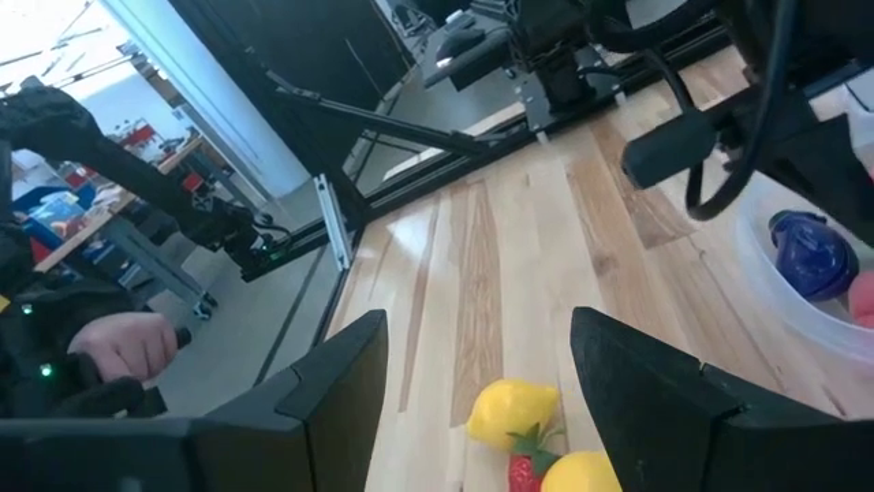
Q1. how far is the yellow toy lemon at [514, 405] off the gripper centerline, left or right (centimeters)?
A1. 3.7 centimeters right

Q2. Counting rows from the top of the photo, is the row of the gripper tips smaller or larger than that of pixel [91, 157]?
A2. larger

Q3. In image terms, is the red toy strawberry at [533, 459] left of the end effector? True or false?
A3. false

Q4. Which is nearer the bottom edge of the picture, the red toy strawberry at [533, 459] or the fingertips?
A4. the red toy strawberry at [533, 459]

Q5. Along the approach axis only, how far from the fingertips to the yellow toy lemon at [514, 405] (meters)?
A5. 0.131 meters

